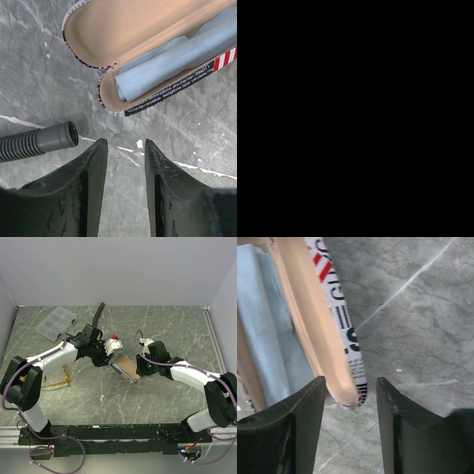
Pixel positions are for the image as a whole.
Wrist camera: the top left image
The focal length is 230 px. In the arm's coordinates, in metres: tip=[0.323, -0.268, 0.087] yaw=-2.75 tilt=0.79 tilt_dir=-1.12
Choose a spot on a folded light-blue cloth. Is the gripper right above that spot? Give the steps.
Folded light-blue cloth: pixel (197, 47)
Spot straight below the gripper: (133, 127)
Offset right in the picture ≈ 0.051 m
Offset up in the picture ≈ 0.069 m
Picture right, in the arm's axes = (cos(yaw), sin(yaw)) = (cos(-2.75), sin(-2.75)) = (-0.924, -0.382)
Picture up, in the arm's axes = (-sin(yaw), cos(yaw)) = (0.382, -0.924)
Move = offset right × picture right + offset up × picture up = 0.051 × (-0.924, -0.382) + 0.069 × (0.382, -0.924) = (-0.021, -0.083) m
Target = tip + move = (0.323, -0.268) + (-0.021, -0.083) = (0.302, -0.351) m
Distance to move = √((-0.021)² + (-0.083)²) = 0.086 m
Lined up (within 0.02 m)? 0.086 ≥ 0.02, so no
